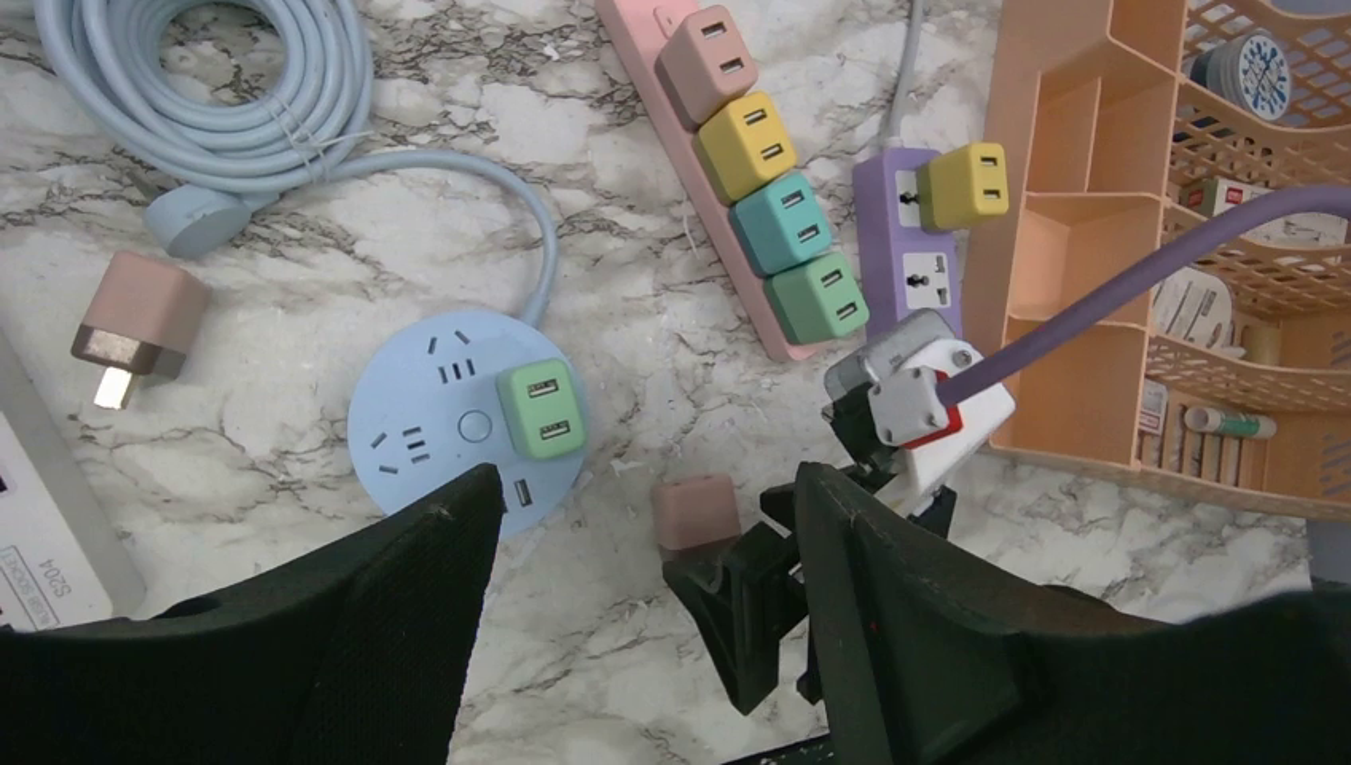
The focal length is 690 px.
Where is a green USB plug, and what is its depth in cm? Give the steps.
Position in the image: (542, 407)
Edge pixels: (529, 363), (555, 455)
Size in pixels = √((555 − 529)² + (455 − 363)²) = 96 px
Physical size ≈ 3.9 cm
Distance = focal length × physical size / size in pixels = 690 × 3.9 / 96 = 28.0 cm
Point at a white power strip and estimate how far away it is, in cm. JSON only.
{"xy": [72, 582], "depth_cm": 26.1}
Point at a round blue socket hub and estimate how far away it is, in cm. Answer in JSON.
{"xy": [424, 418], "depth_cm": 31.0}
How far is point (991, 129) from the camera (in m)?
0.469
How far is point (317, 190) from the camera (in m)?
0.322
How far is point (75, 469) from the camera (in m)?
0.283
